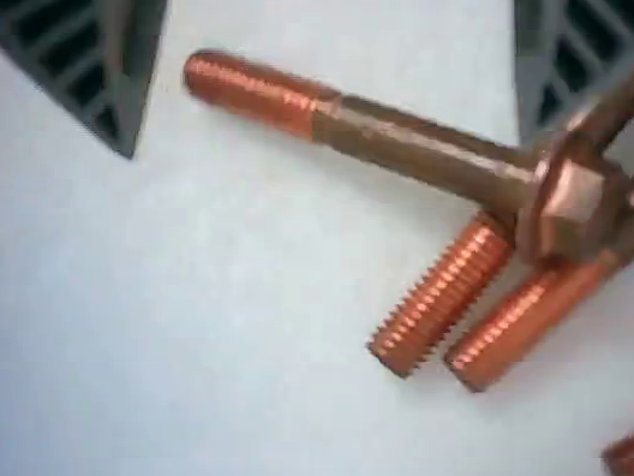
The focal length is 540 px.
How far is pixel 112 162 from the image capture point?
183 mm

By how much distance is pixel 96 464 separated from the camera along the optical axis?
0.214 m

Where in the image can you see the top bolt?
(426,150)

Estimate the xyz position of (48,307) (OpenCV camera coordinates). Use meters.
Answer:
(-0.095, 0.024, 0.196)

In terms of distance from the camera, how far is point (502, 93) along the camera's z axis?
179 mm

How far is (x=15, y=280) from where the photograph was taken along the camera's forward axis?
19.3 centimetres

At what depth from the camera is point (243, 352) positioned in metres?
0.203

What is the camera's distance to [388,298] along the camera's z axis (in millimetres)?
199

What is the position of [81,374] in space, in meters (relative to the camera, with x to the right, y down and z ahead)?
(-0.087, 0.050, 0.204)

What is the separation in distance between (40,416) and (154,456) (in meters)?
0.045

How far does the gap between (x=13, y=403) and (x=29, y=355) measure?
0.021 metres

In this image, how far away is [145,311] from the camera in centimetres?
19.8

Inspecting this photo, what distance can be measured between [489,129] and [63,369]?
174mm

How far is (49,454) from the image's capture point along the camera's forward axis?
21.2 centimetres

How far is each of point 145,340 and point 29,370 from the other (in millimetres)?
44
